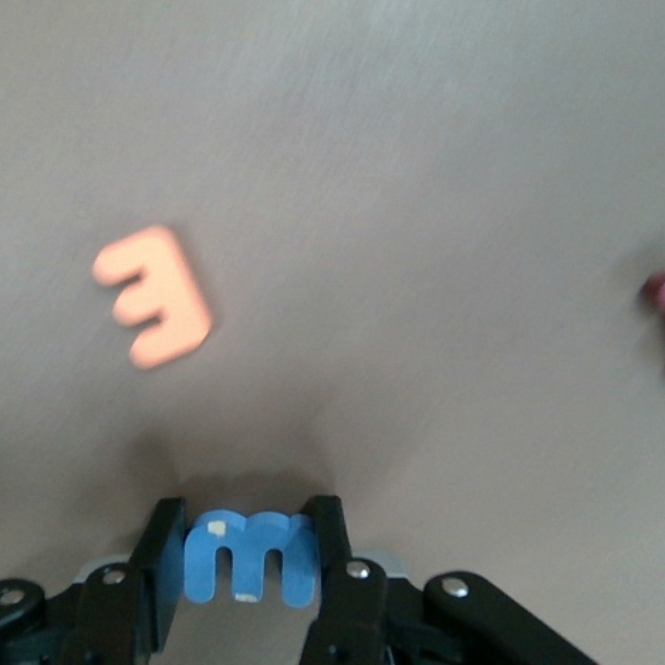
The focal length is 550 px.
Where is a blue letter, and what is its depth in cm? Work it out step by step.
Position in the image: (247, 554)
Endpoints: (250, 601), (254, 513)
Apparent size = √((254 - 250)² + (601 - 513)²) = 88 px
Actual size ≈ 2.3 cm
Depth = focal length · actual size / apparent size = 550 · 2.3 / 88 = 14.4 cm
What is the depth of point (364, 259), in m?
0.149
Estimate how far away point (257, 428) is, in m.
0.154
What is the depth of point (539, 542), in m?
0.162
